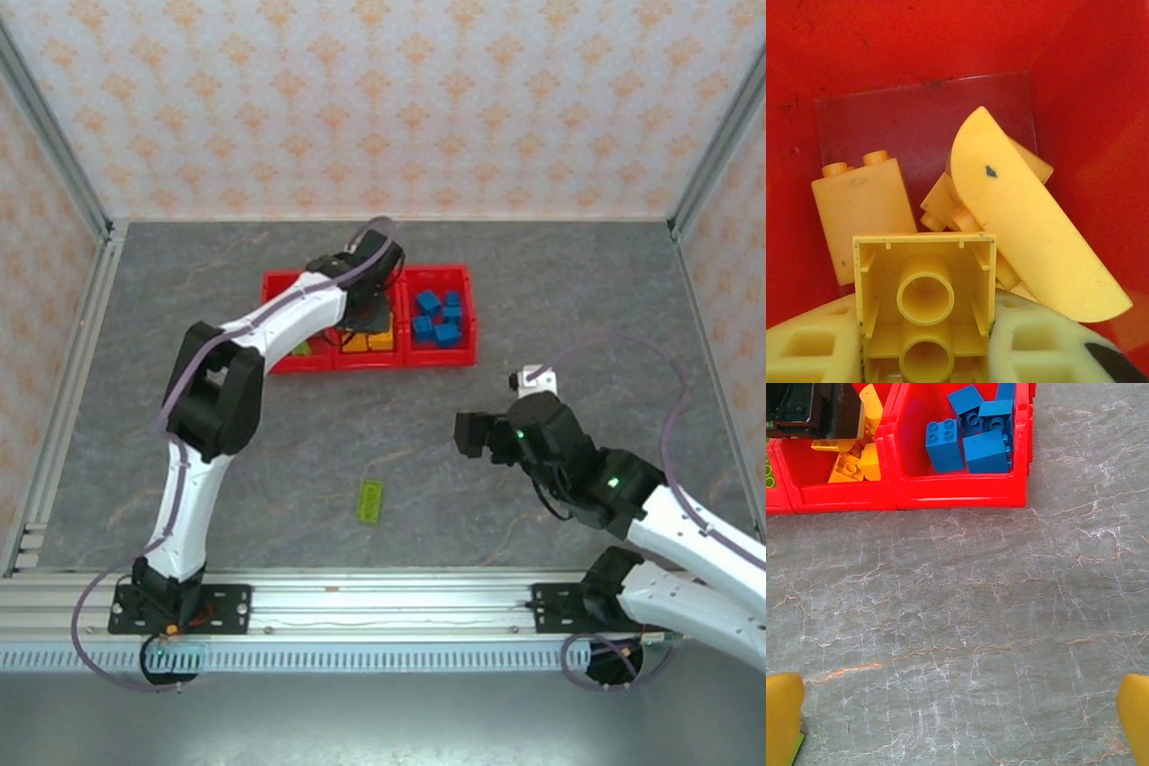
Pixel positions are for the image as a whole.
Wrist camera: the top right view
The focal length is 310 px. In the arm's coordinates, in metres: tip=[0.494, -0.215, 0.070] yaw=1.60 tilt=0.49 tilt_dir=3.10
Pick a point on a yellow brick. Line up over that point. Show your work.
Yellow brick: at (925, 299)
Where the gripper would land: (928, 308)
Gap right in the image ≈ -0.001 m
Gap up in the image ≈ 0.006 m
Image right, in the arm's axes = (cos(yaw), sin(yaw)) = (cos(1.60), sin(1.60)) = (-0.029, 1.000)
Image up, in the arm's axes = (-sin(yaw), cos(yaw)) = (-1.000, -0.029)
Move = gap right × image right + gap up × image up = -0.001 × (-0.029, 1.000) + 0.006 × (-1.000, -0.029) = (-0.006, -0.001) m
Target = tip + move = (0.494, -0.215) + (-0.006, -0.001) = (0.488, -0.216) m
Distance to move = √((-0.006)² + (-0.001)²) = 0.006 m
Lined up before moving (within 0.02 m)? 0.006 < 0.02, so yes
